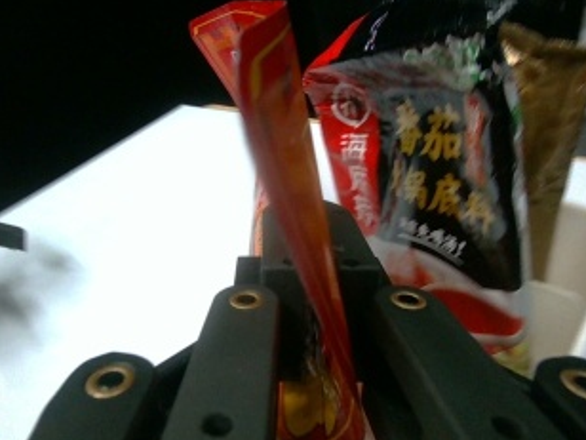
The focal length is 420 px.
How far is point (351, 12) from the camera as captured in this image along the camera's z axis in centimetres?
149.3

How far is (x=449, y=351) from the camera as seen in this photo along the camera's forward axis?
6.1 centimetres

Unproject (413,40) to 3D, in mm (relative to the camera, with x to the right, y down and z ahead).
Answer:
(43, -64, 151)

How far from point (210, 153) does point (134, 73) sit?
0.932 metres

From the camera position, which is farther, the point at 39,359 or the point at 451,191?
the point at 39,359

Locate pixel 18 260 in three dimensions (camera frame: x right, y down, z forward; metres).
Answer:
(-0.352, 0.051, 0.501)

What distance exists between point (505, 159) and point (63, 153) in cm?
135.2

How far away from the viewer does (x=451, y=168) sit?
6.70 inches

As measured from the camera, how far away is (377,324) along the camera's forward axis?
72 mm

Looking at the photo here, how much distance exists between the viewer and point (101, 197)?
0.582 meters

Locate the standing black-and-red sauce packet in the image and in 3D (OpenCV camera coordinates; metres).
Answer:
(419,151), at (0.055, -0.030, 0.185)

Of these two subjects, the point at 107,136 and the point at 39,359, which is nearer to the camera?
the point at 39,359

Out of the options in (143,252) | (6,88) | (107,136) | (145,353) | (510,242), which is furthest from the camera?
(107,136)

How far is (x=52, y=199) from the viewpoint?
0.620 meters

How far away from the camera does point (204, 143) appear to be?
0.639m

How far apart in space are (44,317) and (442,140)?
413 millimetres

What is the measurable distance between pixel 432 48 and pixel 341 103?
94 millimetres

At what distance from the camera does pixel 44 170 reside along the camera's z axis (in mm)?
1202
